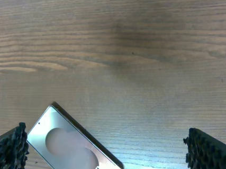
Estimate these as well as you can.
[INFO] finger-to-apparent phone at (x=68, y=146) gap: 21.4cm
